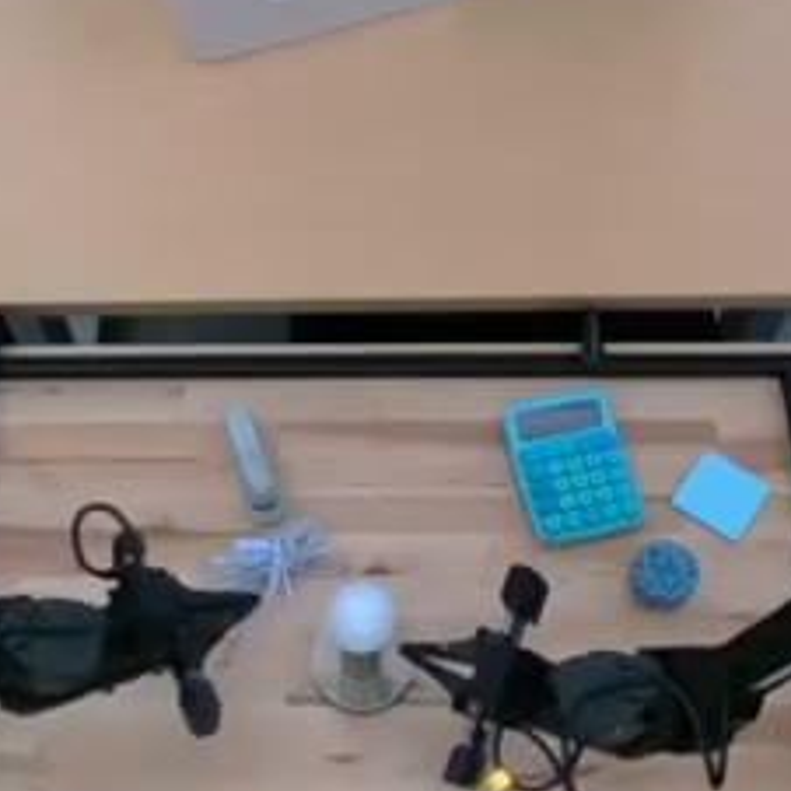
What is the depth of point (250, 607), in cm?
94.7
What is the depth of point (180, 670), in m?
0.907
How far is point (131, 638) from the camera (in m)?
0.864
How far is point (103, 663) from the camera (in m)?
0.877
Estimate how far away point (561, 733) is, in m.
0.878
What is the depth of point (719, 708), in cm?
82.0
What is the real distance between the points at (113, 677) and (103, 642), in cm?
3.0
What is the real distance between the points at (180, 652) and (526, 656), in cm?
27.5
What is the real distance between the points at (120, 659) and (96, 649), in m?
0.022
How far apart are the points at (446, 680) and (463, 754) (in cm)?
6.5
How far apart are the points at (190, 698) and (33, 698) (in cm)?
12.1
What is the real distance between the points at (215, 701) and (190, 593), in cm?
10.1
